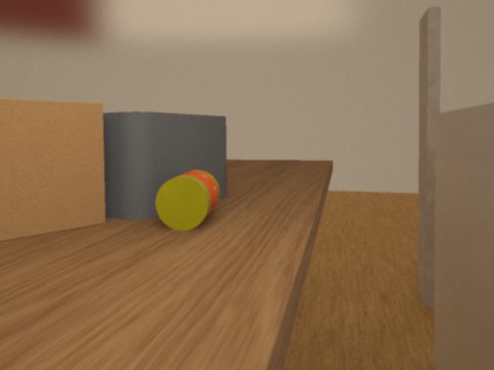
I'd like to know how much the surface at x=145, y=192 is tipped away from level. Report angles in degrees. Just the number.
90

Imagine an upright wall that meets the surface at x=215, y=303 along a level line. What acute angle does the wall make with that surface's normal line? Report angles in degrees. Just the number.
0

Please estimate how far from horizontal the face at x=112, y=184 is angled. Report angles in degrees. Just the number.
90

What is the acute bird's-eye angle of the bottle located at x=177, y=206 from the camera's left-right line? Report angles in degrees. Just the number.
85

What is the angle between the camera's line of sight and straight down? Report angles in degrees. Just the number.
82

